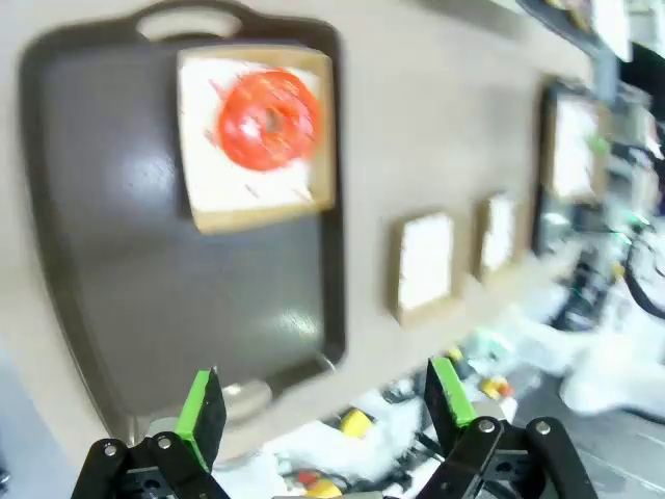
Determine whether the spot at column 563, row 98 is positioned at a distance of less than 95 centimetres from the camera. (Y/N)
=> Y
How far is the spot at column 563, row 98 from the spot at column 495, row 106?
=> Somewhere around 209 millimetres.
